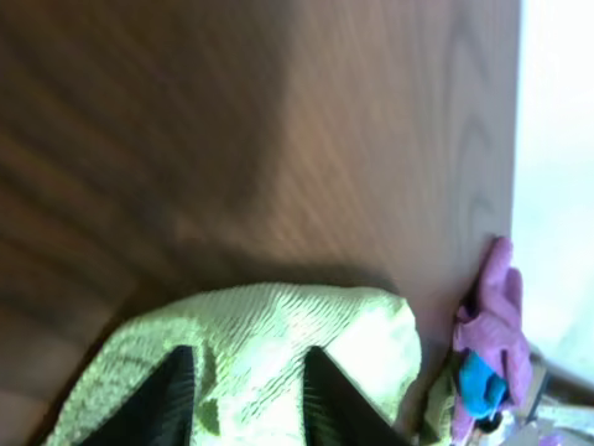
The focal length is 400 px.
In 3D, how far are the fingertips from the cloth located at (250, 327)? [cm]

2.8 cm

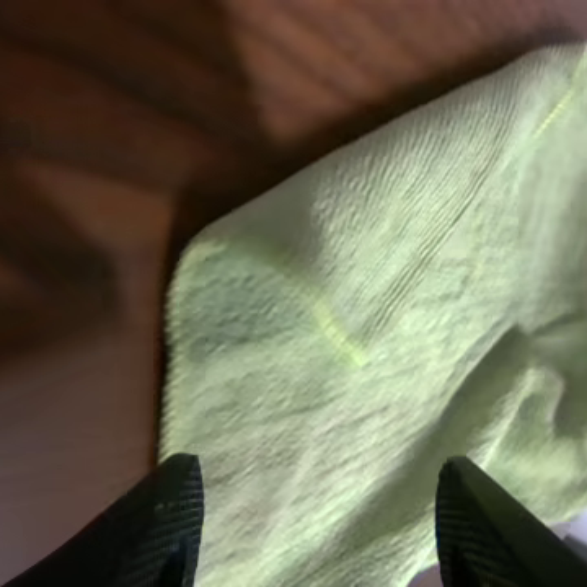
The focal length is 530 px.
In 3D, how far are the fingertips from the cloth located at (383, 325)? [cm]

6.9 cm

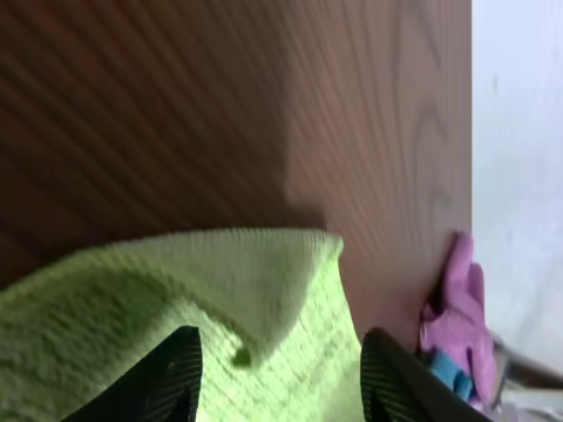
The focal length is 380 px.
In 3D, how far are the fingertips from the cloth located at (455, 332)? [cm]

38.8 cm

